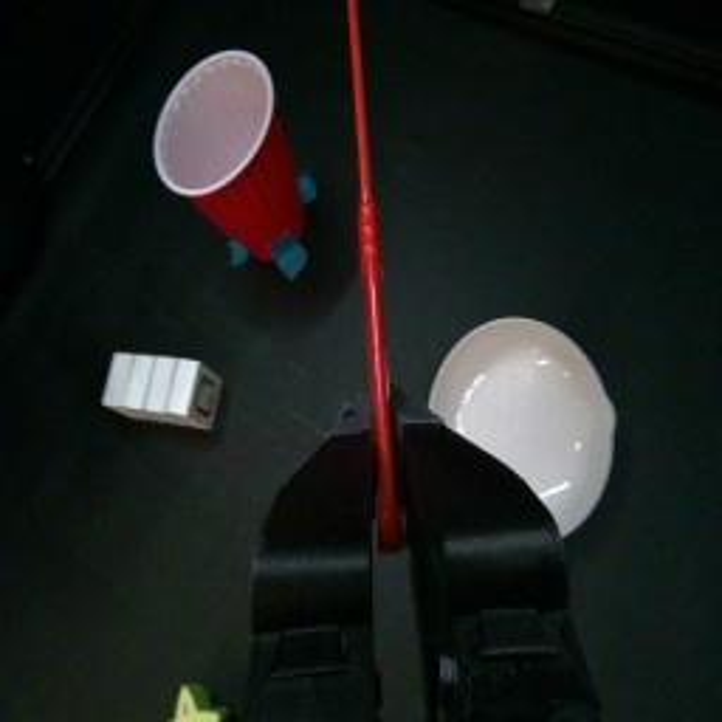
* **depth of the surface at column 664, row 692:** 25.5 centimeters
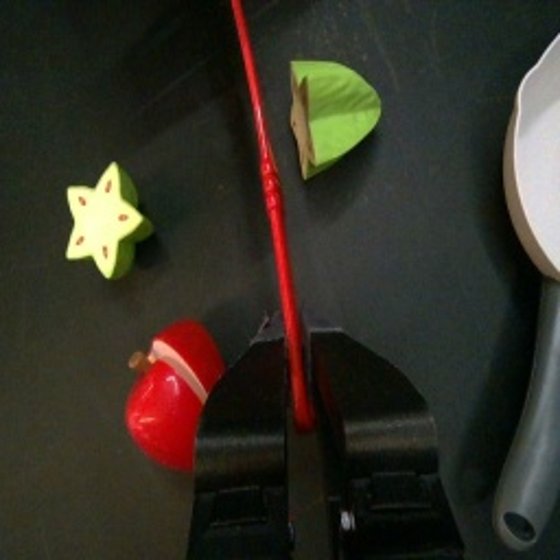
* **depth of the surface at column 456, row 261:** 18.3 centimeters
